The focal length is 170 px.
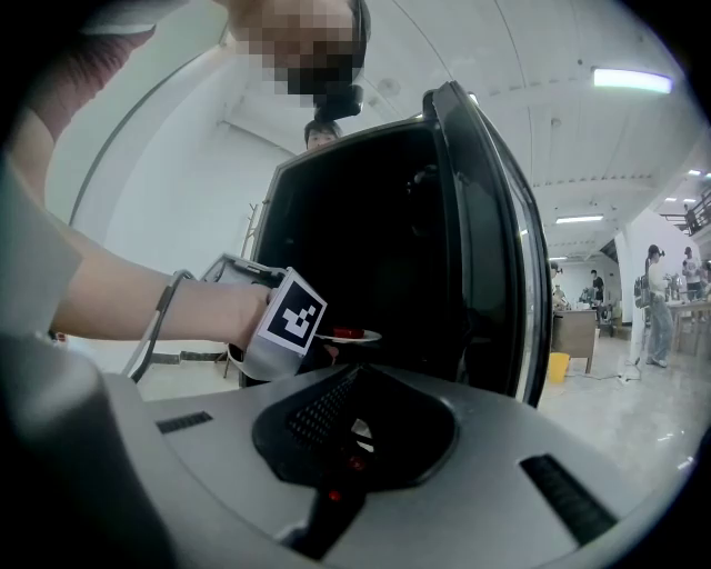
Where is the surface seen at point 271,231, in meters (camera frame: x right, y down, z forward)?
(-0.175, -0.099, 0.304)

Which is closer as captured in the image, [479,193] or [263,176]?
[479,193]

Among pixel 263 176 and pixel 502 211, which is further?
pixel 263 176

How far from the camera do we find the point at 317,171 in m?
0.300

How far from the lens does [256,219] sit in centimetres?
157.3

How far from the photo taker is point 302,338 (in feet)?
0.465

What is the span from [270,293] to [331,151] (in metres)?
0.278

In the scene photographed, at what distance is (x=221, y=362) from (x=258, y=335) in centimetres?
188.7

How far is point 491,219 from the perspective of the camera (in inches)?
4.54

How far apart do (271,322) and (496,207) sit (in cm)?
20.0

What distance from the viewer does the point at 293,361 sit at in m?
0.135

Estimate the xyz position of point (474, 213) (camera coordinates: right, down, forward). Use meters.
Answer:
(0.104, -0.061, 0.129)

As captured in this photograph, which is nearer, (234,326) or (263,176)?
(234,326)

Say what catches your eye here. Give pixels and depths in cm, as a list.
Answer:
- dark fridge (480,223): 12.4 cm

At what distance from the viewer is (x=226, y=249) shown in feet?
4.747

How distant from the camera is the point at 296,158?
0.986 feet

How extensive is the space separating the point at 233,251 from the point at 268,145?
4.951 ft

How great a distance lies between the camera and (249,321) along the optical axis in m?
0.125
